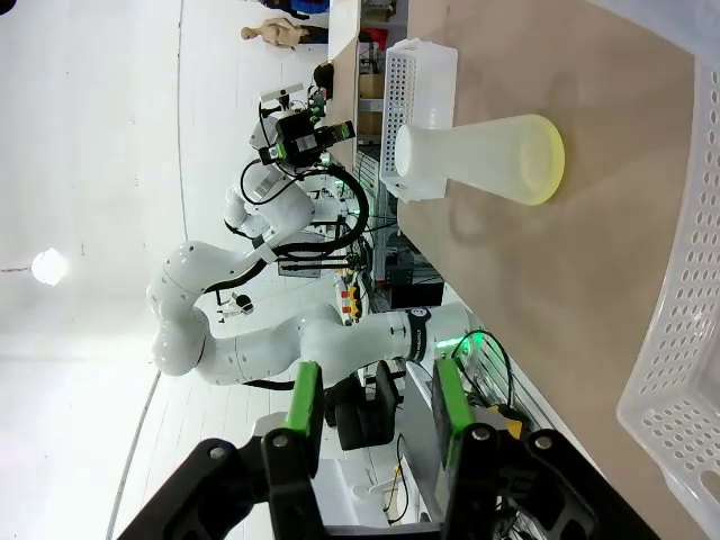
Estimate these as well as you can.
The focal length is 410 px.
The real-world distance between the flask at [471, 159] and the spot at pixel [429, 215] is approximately 1.4 ft.
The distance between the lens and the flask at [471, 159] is 1.2 ft.
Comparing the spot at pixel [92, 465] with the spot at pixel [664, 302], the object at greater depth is the spot at pixel [92, 465].
